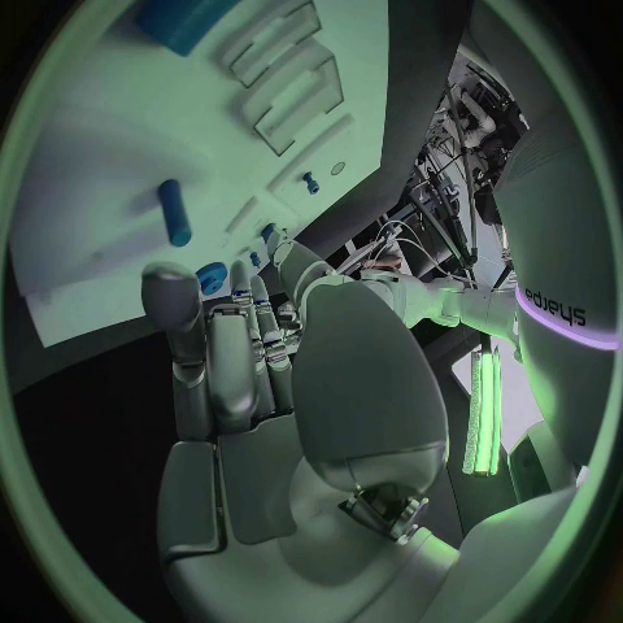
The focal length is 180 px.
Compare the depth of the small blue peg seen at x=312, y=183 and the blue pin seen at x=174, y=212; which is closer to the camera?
The blue pin.

